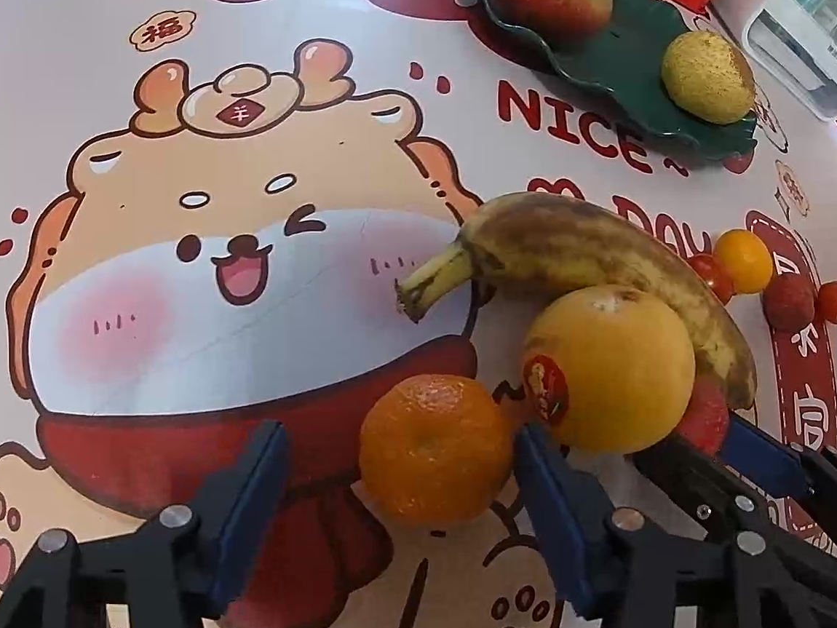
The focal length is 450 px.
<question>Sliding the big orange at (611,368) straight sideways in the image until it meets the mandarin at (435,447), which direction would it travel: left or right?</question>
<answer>Left.</answer>
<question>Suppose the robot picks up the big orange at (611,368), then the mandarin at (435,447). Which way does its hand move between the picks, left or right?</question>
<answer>Left.</answer>
